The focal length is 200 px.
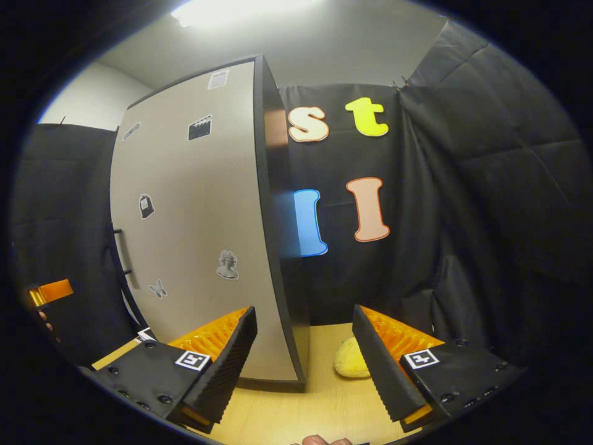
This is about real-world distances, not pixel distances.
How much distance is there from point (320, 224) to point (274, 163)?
0.367 metres

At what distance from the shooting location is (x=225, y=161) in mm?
236

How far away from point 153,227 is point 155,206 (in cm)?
4.2

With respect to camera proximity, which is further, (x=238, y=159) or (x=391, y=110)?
(x=391, y=110)

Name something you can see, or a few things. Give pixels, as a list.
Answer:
- table (315, 408)

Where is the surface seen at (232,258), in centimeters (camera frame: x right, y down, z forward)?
(-8.7, 5.4, 25.3)

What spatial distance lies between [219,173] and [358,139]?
489 millimetres

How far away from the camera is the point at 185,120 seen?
232mm

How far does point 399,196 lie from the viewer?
22.09 inches

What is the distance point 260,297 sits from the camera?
0.258 m

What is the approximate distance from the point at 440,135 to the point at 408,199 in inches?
10.18

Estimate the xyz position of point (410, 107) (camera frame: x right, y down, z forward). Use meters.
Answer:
(0.365, -0.432, 0.459)

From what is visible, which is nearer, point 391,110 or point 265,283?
point 265,283

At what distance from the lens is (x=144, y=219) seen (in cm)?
26.9

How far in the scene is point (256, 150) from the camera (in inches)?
9.12

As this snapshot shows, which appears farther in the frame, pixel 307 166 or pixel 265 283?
pixel 307 166

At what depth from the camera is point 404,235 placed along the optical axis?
57.4cm

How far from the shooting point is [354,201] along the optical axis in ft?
1.931
